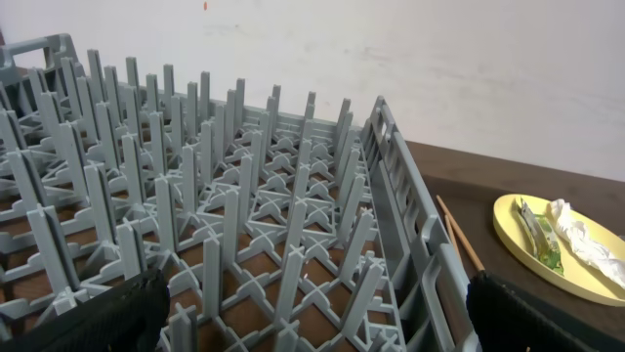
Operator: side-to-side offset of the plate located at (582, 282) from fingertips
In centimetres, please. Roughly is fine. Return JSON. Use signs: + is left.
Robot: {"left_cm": -31}
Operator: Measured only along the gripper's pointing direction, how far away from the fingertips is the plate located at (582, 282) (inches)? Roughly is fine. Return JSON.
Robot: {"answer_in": 8}
